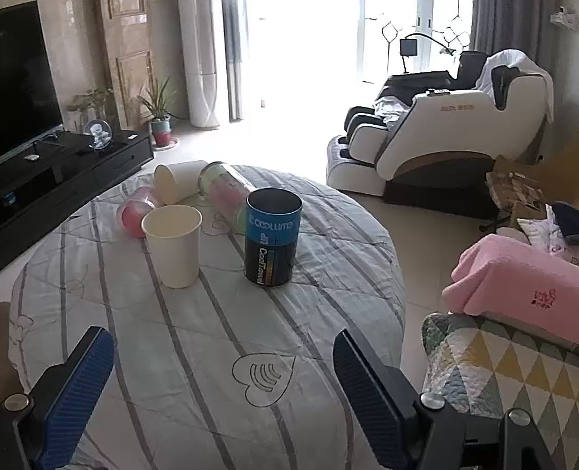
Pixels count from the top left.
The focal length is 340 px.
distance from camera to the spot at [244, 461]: 0.9 ft.
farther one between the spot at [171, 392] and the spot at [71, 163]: The spot at [71, 163].
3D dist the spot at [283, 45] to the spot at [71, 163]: 7.2 ft.
